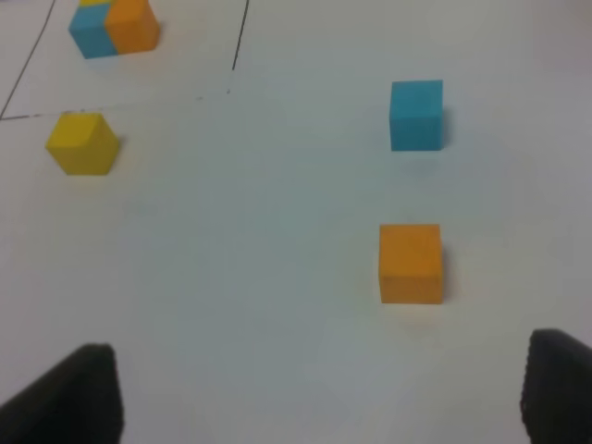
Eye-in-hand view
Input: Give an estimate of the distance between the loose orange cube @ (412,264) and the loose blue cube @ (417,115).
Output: Roughly 13.4 centimetres in a straight line.
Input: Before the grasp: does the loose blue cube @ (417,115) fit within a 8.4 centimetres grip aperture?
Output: yes
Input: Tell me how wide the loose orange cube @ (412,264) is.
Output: 3.9 centimetres
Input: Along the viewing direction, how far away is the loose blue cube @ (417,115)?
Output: It's about 43.3 centimetres away.
